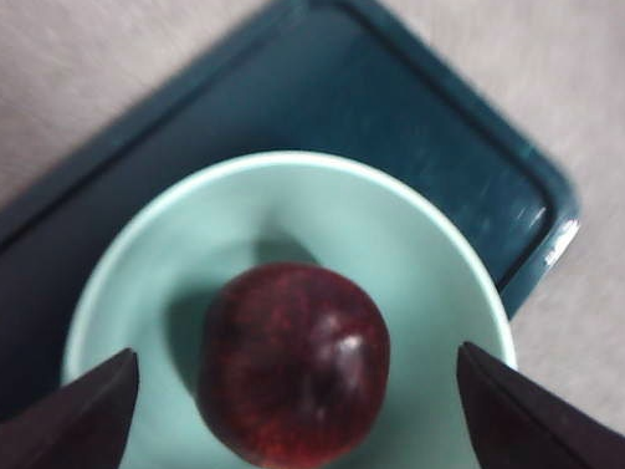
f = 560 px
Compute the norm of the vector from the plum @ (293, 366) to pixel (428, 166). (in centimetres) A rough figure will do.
12 centimetres
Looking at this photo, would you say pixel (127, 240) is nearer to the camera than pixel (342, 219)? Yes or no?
yes
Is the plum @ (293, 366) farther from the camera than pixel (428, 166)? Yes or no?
no
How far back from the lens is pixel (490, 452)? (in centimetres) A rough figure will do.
11 centimetres
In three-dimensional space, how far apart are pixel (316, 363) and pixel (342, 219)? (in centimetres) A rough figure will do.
6 centimetres
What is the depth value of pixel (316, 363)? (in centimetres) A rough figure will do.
15 centimetres
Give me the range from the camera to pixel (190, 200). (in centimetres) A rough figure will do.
17 centimetres
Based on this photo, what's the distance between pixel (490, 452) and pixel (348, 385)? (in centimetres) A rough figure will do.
5 centimetres
